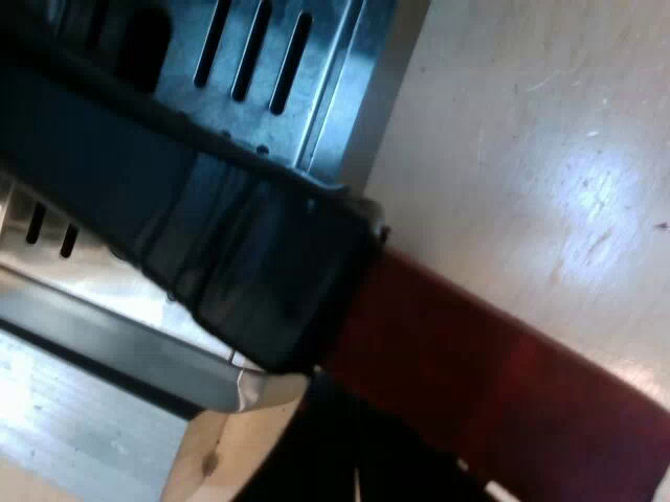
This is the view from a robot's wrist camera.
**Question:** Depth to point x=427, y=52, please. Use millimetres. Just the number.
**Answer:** 270

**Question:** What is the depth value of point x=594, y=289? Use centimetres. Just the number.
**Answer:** 26.4

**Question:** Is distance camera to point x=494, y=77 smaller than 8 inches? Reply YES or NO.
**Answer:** NO

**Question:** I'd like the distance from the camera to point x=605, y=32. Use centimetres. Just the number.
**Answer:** 25.7

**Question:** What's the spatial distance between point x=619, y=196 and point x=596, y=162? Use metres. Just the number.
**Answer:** 0.016

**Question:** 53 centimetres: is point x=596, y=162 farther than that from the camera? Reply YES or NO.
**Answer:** NO

